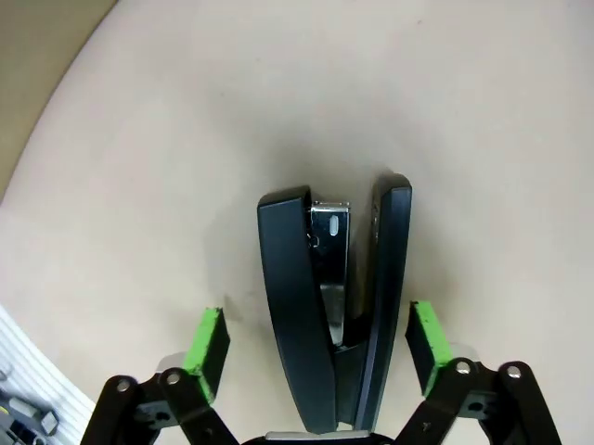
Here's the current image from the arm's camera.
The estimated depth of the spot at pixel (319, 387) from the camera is 131 mm.
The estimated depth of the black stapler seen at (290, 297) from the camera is 121 mm.
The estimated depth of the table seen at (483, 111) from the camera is 124 mm.
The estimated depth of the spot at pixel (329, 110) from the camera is 129 mm.
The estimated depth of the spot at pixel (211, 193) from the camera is 142 mm.
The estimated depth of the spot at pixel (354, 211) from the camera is 140 mm.
